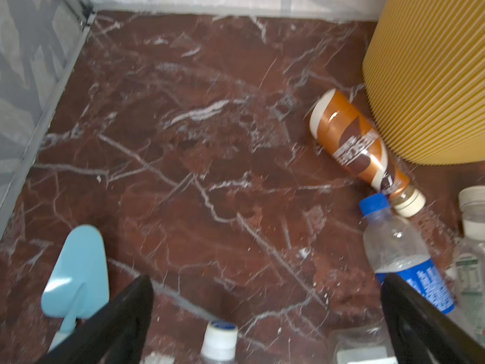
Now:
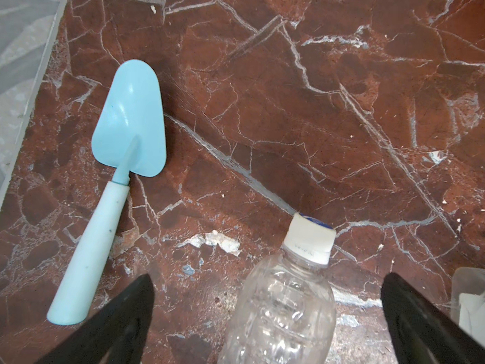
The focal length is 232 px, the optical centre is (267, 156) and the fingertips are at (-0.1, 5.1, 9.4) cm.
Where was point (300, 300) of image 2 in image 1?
out of view
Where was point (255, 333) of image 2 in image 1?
out of view
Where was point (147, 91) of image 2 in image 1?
[92, 248]
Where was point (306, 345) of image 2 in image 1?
out of view
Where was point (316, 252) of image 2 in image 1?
[221, 352]
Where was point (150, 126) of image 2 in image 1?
[94, 274]
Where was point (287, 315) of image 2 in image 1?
out of view
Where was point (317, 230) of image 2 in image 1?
[221, 334]
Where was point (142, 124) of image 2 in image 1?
[87, 274]
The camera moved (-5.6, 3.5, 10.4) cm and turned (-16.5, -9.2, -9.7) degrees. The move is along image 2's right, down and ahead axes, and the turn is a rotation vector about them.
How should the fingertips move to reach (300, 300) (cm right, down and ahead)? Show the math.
Same point in image 1: out of view, so can't triangulate
Depth by eye ≈ 13.6 cm
Right of the camera ≈ 1.9 cm
Down from the camera ≈ 7.9 cm
Offset = (right, down, depth) - fingertips = (1.9, 7.9, 13.6) - (-0.1, 5.1, 9.4) = (2.0, 2.8, 4.2) cm
Between the fingers? no
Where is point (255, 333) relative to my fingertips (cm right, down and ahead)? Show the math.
Same point in image 1: out of view, so can't triangulate
Depth by eye ≈ 13.2 cm
Right of the camera ≈ -0.7 cm
Down from the camera ≈ 9.4 cm
Offset = (right, down, depth) - fingertips = (-0.7, 9.4, 13.2) - (-0.1, 5.1, 9.4) = (-0.6, 4.3, 3.8) cm
Between the fingers? no
